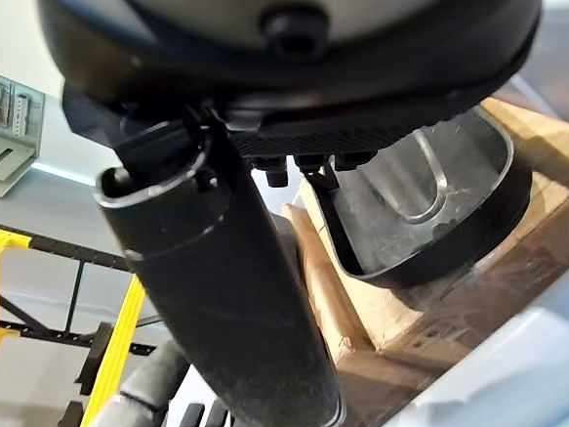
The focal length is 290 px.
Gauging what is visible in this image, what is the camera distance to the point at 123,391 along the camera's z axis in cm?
14.2

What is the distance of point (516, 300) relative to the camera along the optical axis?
18.7 centimetres

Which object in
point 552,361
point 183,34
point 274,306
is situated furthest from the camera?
point 552,361

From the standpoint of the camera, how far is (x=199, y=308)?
0.215 ft

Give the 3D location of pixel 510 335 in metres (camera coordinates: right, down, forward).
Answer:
(0.123, 0.067, 0.161)

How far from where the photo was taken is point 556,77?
0.587 ft

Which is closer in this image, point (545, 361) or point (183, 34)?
point (183, 34)

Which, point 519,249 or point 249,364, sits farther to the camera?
point 519,249

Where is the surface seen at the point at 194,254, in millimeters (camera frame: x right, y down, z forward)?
(-19, 9, 61)

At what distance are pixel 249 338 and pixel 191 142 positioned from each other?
4.7cm

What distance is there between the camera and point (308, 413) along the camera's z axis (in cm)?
8.2

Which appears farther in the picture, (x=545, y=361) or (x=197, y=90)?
(x=545, y=361)

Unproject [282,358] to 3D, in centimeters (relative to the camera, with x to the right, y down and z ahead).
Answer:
(-0.1, 3.7, 7.4)

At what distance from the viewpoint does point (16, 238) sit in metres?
0.73

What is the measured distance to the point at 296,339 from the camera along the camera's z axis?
73mm

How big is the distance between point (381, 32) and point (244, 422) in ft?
0.32

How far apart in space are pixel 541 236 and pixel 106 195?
0.658 feet

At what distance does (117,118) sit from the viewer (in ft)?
0.19

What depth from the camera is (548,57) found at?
182 mm

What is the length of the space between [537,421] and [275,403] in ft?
0.51

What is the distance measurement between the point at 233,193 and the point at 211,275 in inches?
0.72

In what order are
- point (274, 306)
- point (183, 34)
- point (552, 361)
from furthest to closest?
point (552, 361), point (274, 306), point (183, 34)

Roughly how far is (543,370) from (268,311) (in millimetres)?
162
